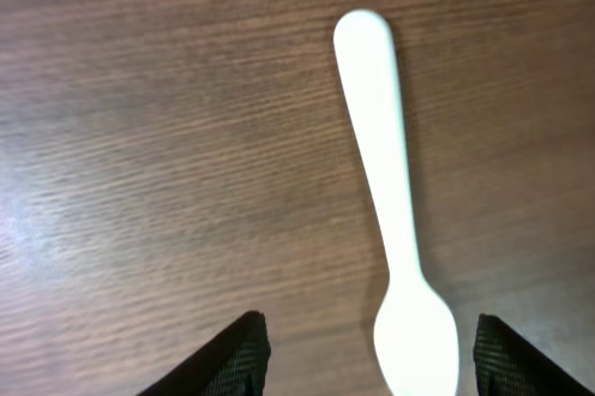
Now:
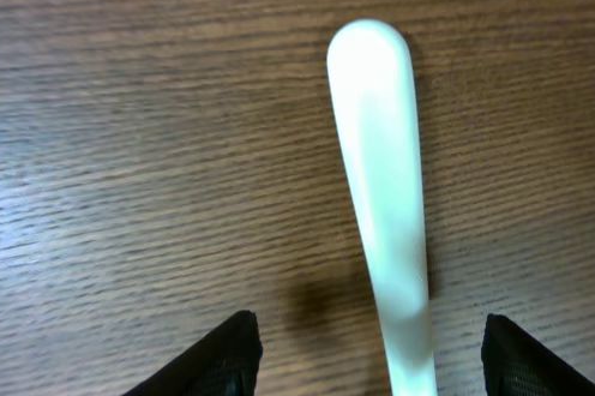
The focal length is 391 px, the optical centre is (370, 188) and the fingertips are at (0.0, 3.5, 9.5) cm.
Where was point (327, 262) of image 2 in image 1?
[340, 181]
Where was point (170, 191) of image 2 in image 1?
[229, 134]
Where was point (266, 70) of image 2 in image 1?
[292, 49]
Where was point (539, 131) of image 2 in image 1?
[488, 83]
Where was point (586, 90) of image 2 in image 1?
[521, 52]
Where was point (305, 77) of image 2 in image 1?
[318, 52]
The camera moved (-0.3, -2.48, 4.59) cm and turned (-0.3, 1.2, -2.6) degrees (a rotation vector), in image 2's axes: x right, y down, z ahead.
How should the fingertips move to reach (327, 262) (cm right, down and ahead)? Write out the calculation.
In image 1: (340, 181)
Lens distortion: small
Without the rotation = (340, 181) rotated by (0.3, -1.2, 2.6) degrees = (332, 177)
Parallax in y = 177 − 262 = -85 px
Pixels from centre = 177 − 188 = -11 px
Depth = (focal length × move down − pixels from centre × move ahead) / parallax = (391 × (-2.48) − (-11) × 4.59) / (-85) = (-969.68 − (-50.49)) / (-85) = -919.19 / (-85) = 10.8 cm
Right of the camera = (x − centre x) × depth / focal length = (327 − 370) × 10.8 / 391 = -1.2 cm
Down from the camera = (y − centre y) × depth / focal length = (262 − 188) × 10.8 / 391 = 2.0 cm
Offset = (right, down, depth) − fingertips = (-1.2, 2.0, 10.8) − (0.0, 3.5, 9.5) = (-1.2, -1.5, 1.3) cm
Between the fingers? no
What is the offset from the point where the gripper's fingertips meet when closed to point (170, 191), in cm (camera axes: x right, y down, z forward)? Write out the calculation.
In image 1: (229, 134)
Lens distortion: small
Without the rotation = (229, 134) rotated by (0.3, -1.2, 2.6) degrees = (222, 125)
Parallax in y = 125 − 191 = -66 px
Pixels from centre = 125 − 188 = -63 px
Depth = (focal length × move down − pixels from centre × move ahead) / parallax = (391 × (-2.48) − (-63) × 4.59) / (-66) = (-969.68 − (-289.17)) / (-66) = -680.51 / (-66) = 10.3 cm
Right of the camera = (x − centre x) × depth / focal length = (170 − 370) × 10.3 / 391 = -5.3 cm
Down from the camera = (y − centre y) × depth / focal length = (191 − 188) × 10.3 / 391 = 0.1 cm
Offset = (right, down, depth) − fingertips = (-5.3, 0.1, 10.3) − (0.0, 3.5, 9.5) = (-5.3, -3.4, 0.8) cm
Between the fingers? no
